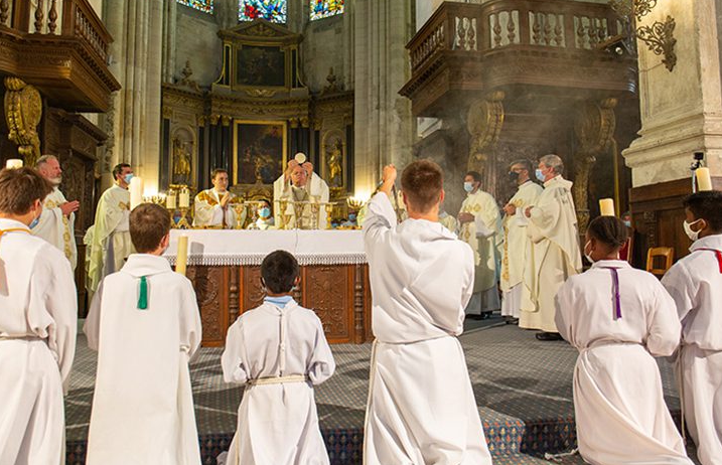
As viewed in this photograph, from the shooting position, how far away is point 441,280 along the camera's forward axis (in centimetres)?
261

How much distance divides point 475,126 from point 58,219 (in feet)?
20.7

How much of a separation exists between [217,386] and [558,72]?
693cm

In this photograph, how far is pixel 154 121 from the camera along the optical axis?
15711 mm

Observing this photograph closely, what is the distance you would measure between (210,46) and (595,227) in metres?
19.1

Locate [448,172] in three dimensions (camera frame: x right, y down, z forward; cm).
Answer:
(171, -117, 1128)

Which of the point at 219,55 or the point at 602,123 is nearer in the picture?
the point at 602,123

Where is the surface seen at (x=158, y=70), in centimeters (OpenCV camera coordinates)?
(-558, -445, 1572)

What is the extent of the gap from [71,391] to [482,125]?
279 inches

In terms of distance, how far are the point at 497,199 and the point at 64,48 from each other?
22.8 feet

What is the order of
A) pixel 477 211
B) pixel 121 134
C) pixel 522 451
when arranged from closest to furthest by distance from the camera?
pixel 522 451, pixel 477 211, pixel 121 134

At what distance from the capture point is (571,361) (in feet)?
16.6

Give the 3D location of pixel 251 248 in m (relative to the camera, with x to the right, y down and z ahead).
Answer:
(-1.11, 0.16, 5.79)

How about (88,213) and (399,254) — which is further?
(88,213)

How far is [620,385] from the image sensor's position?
111 inches

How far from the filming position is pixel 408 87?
10482 millimetres

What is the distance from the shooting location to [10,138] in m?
7.92

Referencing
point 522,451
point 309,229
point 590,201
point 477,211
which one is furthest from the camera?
point 590,201

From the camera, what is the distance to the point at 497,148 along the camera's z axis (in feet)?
33.2

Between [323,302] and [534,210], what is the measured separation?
2413 millimetres

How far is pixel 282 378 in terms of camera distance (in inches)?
109

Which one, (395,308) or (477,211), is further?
(477,211)

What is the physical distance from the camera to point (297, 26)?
20.9m
